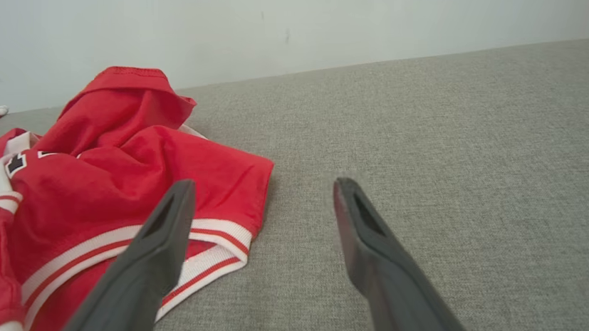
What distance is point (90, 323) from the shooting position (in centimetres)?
6.1

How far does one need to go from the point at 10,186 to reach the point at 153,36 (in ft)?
1.40

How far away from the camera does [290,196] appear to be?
0.22 meters

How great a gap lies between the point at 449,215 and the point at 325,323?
3.55 inches

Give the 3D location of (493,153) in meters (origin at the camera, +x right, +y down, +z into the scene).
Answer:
(0.127, -0.008, 0.229)

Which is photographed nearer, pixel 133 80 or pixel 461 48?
pixel 133 80

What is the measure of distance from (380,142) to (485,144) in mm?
67

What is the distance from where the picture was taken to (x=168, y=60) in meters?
0.56

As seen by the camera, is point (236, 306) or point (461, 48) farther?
point (461, 48)

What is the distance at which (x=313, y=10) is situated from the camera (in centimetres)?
49.8

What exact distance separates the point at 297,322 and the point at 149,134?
0.14m

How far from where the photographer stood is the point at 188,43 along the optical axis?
0.54 meters

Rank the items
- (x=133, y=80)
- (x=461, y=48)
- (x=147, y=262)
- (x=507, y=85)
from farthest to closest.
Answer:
(x=461, y=48) > (x=507, y=85) > (x=133, y=80) > (x=147, y=262)

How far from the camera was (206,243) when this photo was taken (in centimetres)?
20.0

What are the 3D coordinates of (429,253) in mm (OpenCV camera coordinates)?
(67, 44, 181)

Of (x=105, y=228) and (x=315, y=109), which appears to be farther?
(x=315, y=109)

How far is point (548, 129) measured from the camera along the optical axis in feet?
0.79

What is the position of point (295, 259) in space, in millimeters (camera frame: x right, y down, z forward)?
(1, 50, 188)

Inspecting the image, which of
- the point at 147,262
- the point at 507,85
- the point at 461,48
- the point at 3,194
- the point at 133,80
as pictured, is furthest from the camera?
the point at 461,48

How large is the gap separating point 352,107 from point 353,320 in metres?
0.18

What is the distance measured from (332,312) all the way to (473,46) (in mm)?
487

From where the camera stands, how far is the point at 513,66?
0.33 metres

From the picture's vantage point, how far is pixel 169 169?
0.692 feet
